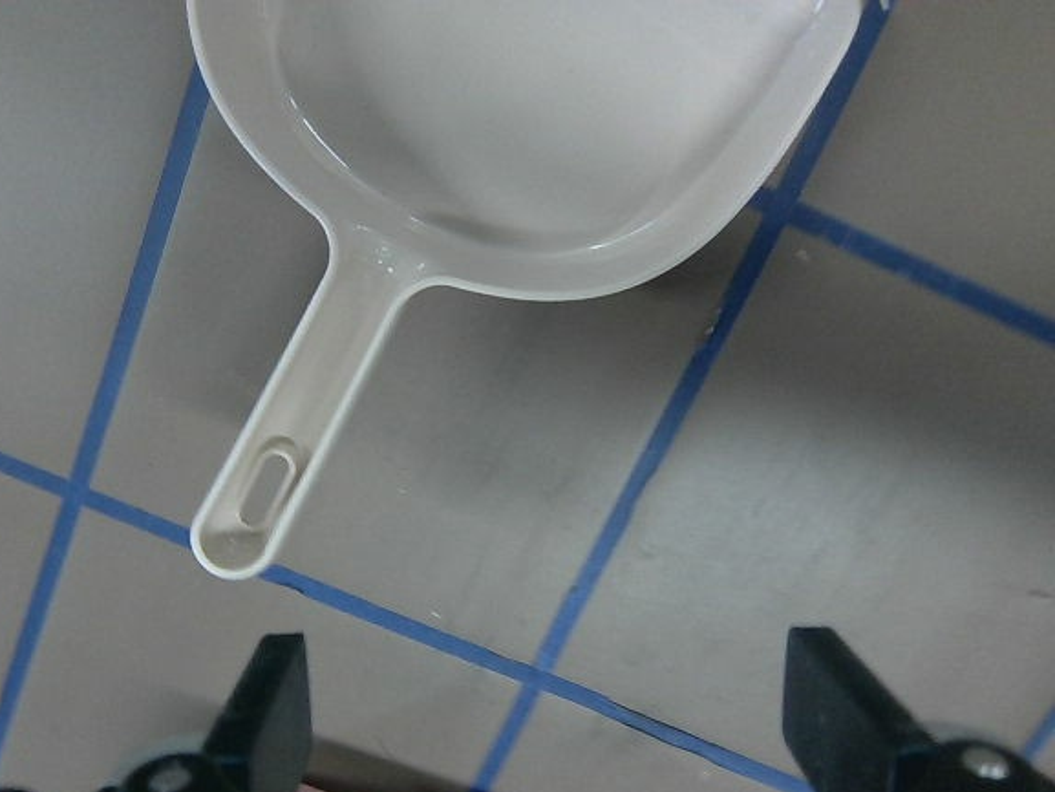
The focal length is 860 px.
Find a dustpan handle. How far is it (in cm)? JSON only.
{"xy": [289, 434], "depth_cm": 30.6}
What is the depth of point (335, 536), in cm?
39.5
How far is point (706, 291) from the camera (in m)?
0.360
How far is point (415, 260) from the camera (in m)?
0.318
